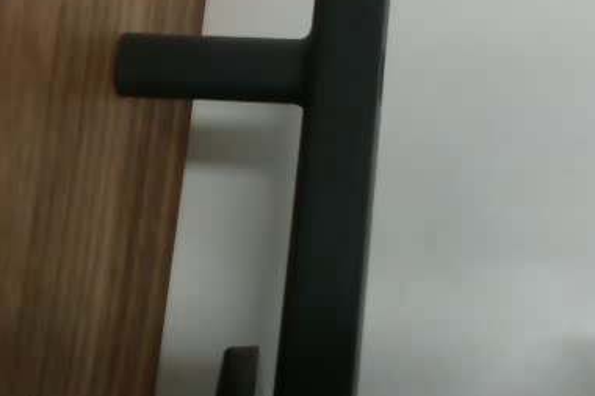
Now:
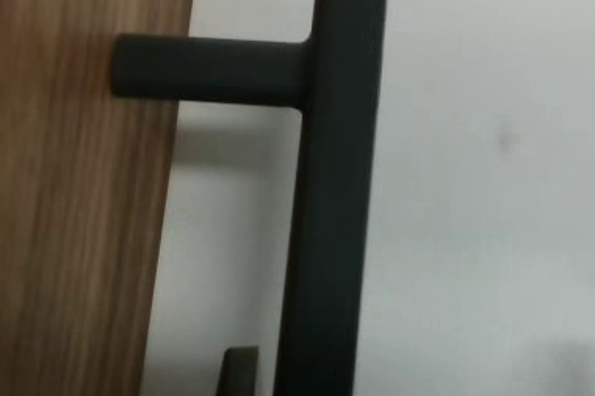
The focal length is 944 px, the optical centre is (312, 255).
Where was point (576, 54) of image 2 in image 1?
out of view
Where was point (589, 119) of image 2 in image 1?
out of view
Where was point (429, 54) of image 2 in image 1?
out of view
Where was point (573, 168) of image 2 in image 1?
out of view
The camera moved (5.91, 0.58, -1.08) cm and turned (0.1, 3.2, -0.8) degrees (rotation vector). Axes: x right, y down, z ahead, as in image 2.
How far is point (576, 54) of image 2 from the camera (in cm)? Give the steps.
In image 1: out of view, so can't triangulate
Depth by eye ≈ 24.3 cm
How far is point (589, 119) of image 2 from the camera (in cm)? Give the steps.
In image 1: out of view, so can't triangulate
Depth by eye ≈ 23.8 cm
